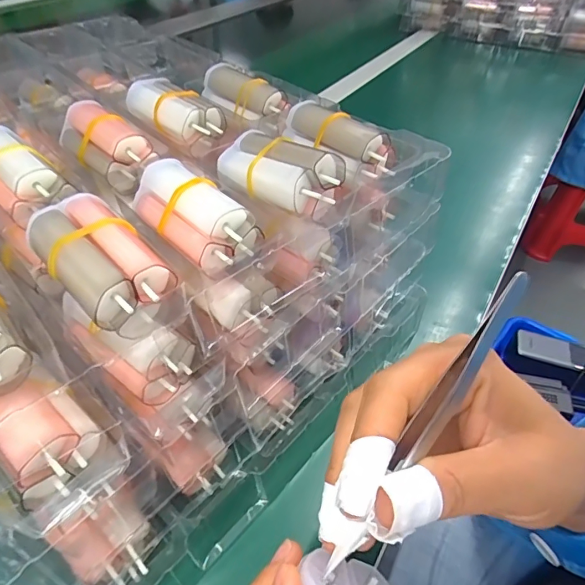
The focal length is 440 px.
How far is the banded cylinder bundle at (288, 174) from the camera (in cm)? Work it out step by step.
Endpoints: (216, 165), (335, 203)
True size ≈ 6.3 cm
Size in the image = sqrt((335 - 216)^2 + (203 - 165)^2) = 125 px
Depth = focal length * true size / size in the image = 440 * 6.3 / 125 = 22.2 cm
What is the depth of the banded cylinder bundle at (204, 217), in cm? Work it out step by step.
Endpoints: (144, 168), (252, 255)
True size ≈ 6.5 cm
Size in the image = sqrt((252 - 144)^2 + (255 - 168)^2) = 139 px
Depth = focal length * true size / size in the image = 440 * 6.5 / 139 = 20.6 cm
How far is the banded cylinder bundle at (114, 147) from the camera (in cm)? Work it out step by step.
Endpoints: (68, 108), (142, 168)
True size ≈ 5.6 cm
Size in the image = sqrt((142 - 68)^2 + (168 - 108)^2) = 95 px
Depth = focal length * true size / size in the image = 440 * 5.6 / 95 = 25.9 cm
